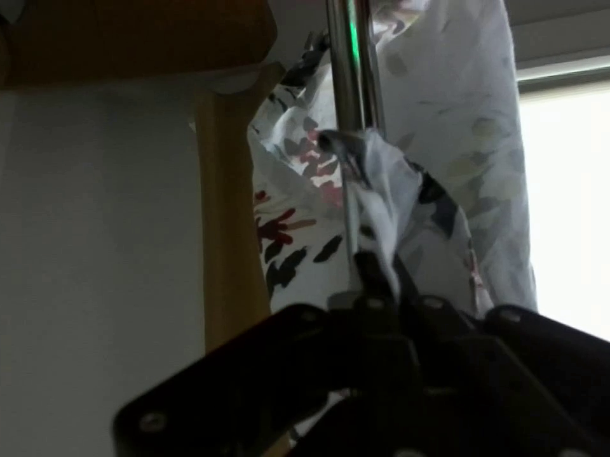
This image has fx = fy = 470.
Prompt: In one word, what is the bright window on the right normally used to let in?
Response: Light

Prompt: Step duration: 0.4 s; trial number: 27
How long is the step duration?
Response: The step duration is 0.4 s.

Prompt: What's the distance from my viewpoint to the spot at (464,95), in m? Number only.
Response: 0.25

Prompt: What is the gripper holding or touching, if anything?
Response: White fabric with a leafy print

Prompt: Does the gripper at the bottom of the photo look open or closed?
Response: Closed, or nearly closed

